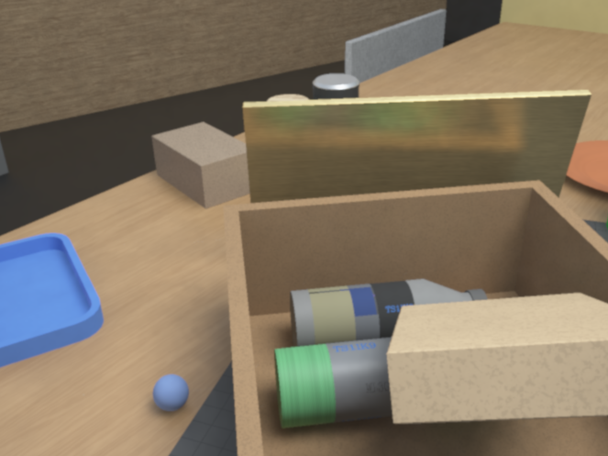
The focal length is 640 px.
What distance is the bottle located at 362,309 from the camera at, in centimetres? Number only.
55.2
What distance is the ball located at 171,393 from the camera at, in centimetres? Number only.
51.1
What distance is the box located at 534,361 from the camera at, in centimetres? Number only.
29.1
